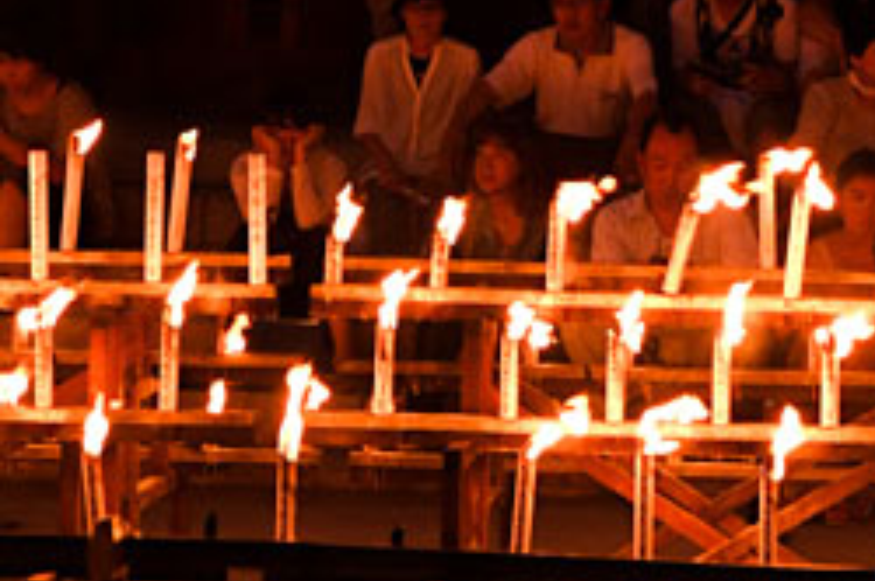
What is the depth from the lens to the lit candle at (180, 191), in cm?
1330.1
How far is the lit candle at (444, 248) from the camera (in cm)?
1280.3
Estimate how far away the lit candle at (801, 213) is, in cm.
1248.7
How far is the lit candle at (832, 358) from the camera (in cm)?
1169.6
